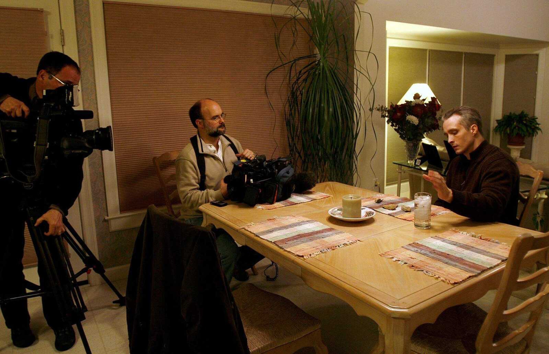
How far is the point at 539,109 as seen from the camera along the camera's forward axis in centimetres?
558

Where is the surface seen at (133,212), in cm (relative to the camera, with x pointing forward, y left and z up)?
(301, 105, -26)

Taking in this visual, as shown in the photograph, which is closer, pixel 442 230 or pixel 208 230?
pixel 208 230

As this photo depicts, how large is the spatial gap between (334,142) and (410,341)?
227 cm

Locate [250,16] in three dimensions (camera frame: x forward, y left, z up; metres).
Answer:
(3.30, 0.20, 1.30)

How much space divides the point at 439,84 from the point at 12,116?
4442mm

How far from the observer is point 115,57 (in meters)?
2.80

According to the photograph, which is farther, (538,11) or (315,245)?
(538,11)

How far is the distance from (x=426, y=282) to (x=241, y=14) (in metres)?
2.68

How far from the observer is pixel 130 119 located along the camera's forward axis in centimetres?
291

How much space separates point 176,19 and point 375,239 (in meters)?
2.24

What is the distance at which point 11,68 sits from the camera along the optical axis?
251 cm

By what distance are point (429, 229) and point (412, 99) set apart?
286 cm

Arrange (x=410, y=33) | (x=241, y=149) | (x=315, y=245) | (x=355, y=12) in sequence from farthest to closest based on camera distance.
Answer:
1. (x=410, y=33)
2. (x=355, y=12)
3. (x=241, y=149)
4. (x=315, y=245)

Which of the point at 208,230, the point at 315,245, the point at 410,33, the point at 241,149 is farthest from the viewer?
the point at 410,33

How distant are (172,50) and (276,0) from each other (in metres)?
1.03

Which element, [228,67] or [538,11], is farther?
[538,11]

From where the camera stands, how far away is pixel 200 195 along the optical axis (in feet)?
7.88

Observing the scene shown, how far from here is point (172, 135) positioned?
3.11 metres

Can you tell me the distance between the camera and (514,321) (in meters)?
2.37

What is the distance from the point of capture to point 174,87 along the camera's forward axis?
3.04 metres

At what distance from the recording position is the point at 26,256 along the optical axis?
2.76m

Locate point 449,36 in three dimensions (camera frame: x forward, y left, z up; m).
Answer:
(4.48, -1.93, 1.55)
